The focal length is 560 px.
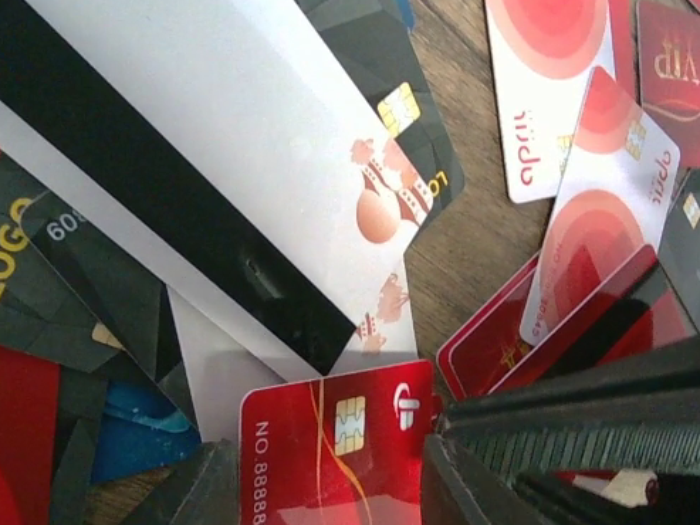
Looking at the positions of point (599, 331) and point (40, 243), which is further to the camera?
point (599, 331)

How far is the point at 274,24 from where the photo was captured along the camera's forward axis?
0.322 feet

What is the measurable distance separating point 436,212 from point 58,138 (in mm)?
84

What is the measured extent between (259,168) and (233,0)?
28mm

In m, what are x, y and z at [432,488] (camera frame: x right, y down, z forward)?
(0.013, 0.035, 0.085)

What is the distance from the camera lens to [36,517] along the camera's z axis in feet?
0.264

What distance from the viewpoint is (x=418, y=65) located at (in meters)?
0.128

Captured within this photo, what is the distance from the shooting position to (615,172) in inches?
6.80

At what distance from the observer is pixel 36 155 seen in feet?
0.247

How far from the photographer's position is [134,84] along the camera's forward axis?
8.3 centimetres

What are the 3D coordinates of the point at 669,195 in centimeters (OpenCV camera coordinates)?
(10.8, -2.3, 19.1)

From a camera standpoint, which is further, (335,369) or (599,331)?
(599,331)

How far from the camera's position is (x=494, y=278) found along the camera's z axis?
0.145 meters

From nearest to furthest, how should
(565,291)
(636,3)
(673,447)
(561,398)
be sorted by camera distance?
(673,447) < (561,398) < (565,291) < (636,3)

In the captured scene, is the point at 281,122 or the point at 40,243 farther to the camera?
the point at 281,122

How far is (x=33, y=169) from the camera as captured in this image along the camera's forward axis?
0.247 feet

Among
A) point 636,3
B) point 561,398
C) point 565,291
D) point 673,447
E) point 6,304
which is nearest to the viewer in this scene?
point 6,304

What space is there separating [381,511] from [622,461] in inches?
1.89

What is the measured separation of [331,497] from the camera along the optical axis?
10.7cm

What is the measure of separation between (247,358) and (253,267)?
0.055 feet

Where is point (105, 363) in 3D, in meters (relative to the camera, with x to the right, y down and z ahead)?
(-0.038, 0.016, 0.085)

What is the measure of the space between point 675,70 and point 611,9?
40 mm

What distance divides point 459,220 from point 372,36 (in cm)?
4.8
